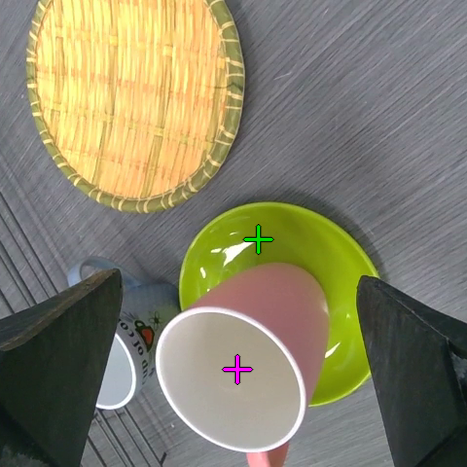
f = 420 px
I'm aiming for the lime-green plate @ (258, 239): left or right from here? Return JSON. {"estimate": "right"}
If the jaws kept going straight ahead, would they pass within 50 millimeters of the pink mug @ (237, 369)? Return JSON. {"estimate": false}
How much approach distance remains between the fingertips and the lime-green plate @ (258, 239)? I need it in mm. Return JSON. {"estimate_mm": 101}
